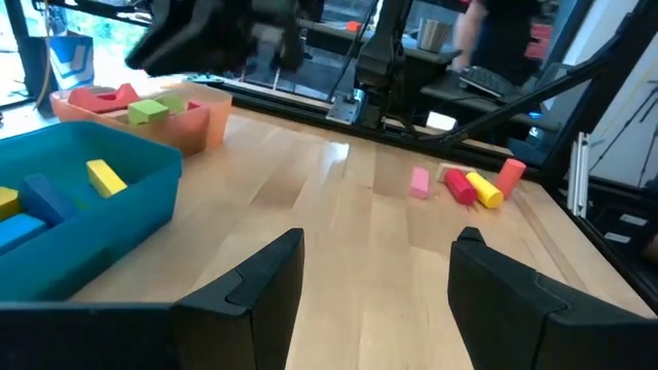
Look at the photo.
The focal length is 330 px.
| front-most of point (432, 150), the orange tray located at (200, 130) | The orange tray located at (200, 130). |
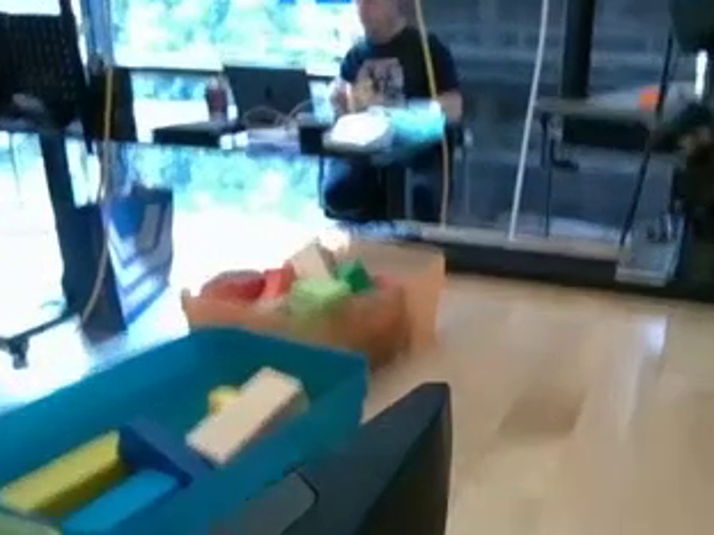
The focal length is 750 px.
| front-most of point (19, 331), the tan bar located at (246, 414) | The tan bar located at (246, 414). |
